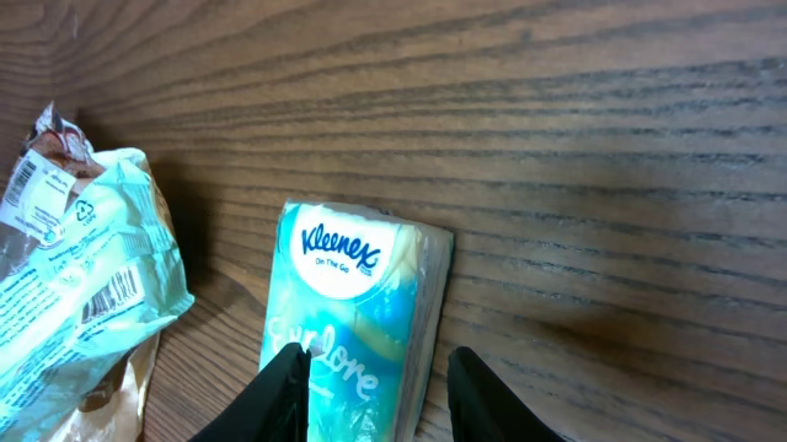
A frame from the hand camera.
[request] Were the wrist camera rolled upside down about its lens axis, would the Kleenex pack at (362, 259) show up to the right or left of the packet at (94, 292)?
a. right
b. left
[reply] b. left
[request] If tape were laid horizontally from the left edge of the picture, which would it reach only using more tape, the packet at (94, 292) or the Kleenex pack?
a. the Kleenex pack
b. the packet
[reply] a. the Kleenex pack
